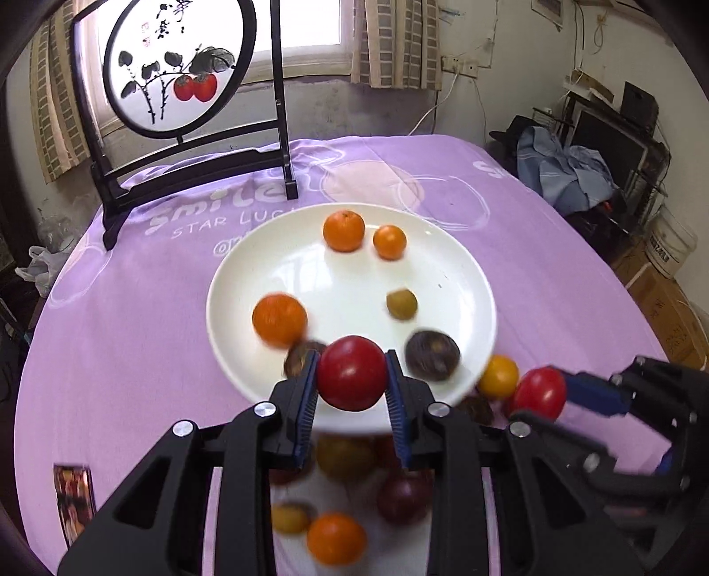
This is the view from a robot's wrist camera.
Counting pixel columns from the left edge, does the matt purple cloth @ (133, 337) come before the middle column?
yes
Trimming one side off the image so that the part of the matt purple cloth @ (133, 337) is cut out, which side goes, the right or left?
left
